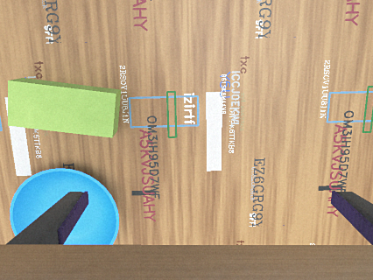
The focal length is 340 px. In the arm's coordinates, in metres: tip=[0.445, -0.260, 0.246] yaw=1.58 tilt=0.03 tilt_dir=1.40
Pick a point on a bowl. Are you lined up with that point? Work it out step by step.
Bowl: at (55, 186)
Going straight down, the gripper lands at: (186, 104)
Offset right in the picture ≈ -0.142 m
Offset up in the picture ≈ -0.087 m
Picture right, in the arm's axes = (cos(yaw), sin(yaw)) = (cos(1.58), sin(1.58)) = (-0.009, 1.000)
Picture up, in the arm's axes = (-sin(yaw), cos(yaw)) = (-1.000, -0.009)
Move = offset right · picture right + offset up · picture up = -0.142 · (-0.009, 1.000) + (-0.087) · (-1.000, -0.009) = (0.088, -0.141) m
Target = tip + move = (0.445, -0.260) + (0.088, -0.141) = (0.533, -0.401) m
Length of the move = √(0.088² + (-0.141)²) = 0.166 m
Lined up (within 0.02 m)? 0.166 ≥ 0.02, so no
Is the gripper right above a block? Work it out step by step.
Block: at (63, 107)
Going straight down, the gripper lands at: (186, 104)
Offset right in the picture ≈ -0.116 m
Offset up in the picture ≈ 0.004 m
Picture right, in the arm's axes = (cos(yaw), sin(yaw)) = (cos(1.58), sin(1.58)) = (-0.009, 1.000)
Picture up, in the arm's axes = (-sin(yaw), cos(yaw)) = (-1.000, -0.009)
Move = offset right · picture right + offset up · picture up = -0.116 · (-0.009, 1.000) + 0.004 · (-1.000, -0.009) = (-0.003, -0.116) m
Target = tip + move = (0.445, -0.260) + (-0.003, -0.116) = (0.442, -0.376) m
Length of the move = √((-0.003)² + (-0.116)²) = 0.116 m
Lined up (within 0.02 m)? 0.116 ≥ 0.02, so no
